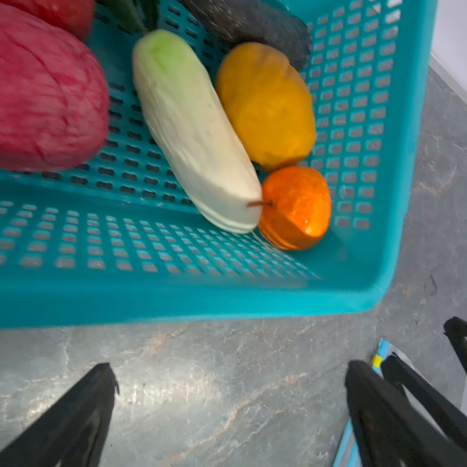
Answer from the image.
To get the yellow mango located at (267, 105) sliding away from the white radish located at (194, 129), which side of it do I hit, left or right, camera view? left
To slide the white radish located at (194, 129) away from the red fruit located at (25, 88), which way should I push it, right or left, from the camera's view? right
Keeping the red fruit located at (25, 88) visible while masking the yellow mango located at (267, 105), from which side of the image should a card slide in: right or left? right
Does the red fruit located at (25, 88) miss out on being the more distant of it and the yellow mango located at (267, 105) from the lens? yes
